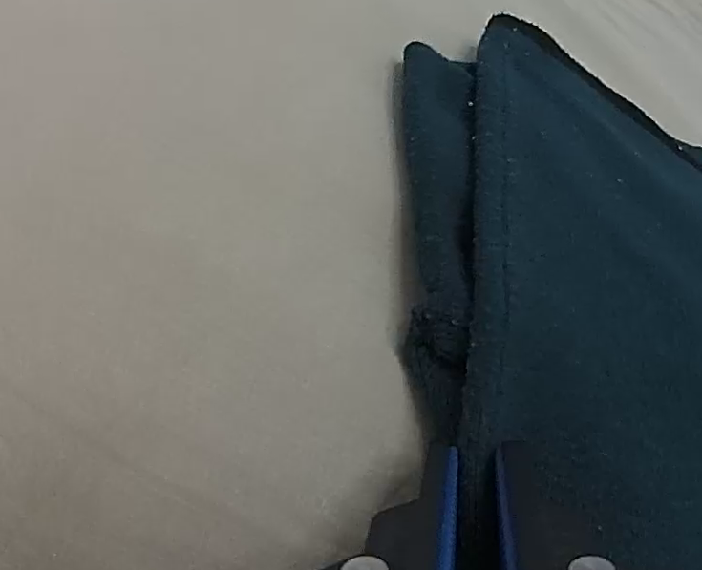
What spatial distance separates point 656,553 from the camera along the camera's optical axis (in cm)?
12.2

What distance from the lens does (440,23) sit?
0.864 feet

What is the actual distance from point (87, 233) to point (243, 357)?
0.05 m

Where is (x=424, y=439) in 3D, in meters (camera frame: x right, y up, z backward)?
(0.017, -0.037, -0.135)

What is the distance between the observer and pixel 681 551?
12.4 centimetres

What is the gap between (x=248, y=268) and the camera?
149 mm

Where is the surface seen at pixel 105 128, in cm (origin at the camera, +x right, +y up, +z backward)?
(-7.5, 4.6, -16.0)

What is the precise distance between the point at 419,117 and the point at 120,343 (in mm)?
125

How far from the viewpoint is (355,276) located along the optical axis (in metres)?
0.16

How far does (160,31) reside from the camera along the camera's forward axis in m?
0.19

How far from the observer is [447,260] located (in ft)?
0.54

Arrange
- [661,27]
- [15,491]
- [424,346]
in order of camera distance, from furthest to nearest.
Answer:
1. [661,27]
2. [424,346]
3. [15,491]

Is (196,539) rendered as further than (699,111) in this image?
No

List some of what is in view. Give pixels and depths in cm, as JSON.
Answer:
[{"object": "dark green fleece garment", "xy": [662, 313], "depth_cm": 17.3}]

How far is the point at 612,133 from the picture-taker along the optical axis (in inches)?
9.16

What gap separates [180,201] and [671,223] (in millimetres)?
181

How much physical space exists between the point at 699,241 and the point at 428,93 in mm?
125

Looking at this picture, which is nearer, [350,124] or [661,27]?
[350,124]
